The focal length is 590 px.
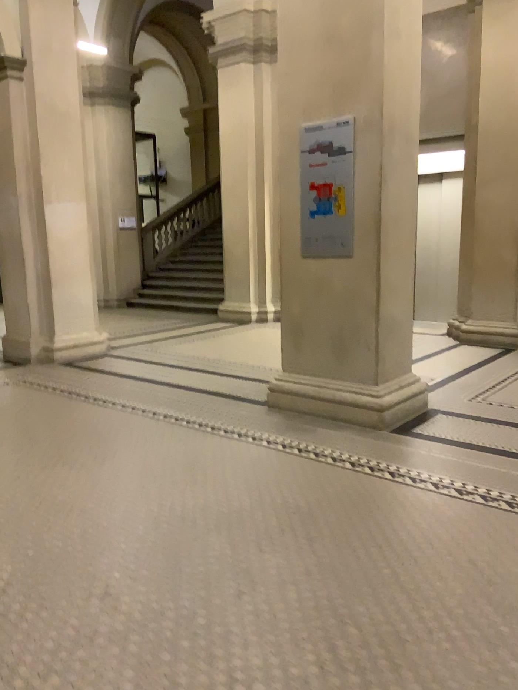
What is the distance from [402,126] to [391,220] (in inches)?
25.0

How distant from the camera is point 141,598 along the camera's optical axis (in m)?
2.21

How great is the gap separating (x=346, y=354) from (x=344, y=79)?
6.05 feet

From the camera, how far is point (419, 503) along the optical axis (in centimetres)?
293

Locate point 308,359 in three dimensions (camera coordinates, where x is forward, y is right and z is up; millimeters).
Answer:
(4423, 365, -109)

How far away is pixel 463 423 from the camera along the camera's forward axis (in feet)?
13.8

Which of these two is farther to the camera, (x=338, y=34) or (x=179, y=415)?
(x=179, y=415)

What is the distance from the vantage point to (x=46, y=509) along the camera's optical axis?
3.00 meters

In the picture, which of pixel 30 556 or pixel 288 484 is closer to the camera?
pixel 30 556

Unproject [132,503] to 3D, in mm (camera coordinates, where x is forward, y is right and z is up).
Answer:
(3014, -641, -809)

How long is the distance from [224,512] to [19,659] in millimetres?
1178

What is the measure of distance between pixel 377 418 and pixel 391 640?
89.6 inches

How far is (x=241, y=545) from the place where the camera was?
2.58 meters

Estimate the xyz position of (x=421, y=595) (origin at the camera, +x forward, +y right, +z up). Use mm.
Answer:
(2180, 598, -922)

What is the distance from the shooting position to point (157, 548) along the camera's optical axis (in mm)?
2568

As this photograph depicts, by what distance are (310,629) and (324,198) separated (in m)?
2.92

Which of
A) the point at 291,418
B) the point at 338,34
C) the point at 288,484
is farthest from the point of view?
the point at 291,418

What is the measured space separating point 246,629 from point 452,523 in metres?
1.18

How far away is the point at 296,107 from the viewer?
418 cm

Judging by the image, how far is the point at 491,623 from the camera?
2.02 metres

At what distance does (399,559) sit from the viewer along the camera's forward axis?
2.43 metres

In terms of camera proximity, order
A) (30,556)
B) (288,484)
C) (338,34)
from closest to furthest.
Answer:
(30,556)
(288,484)
(338,34)

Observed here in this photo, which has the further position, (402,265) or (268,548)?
(402,265)
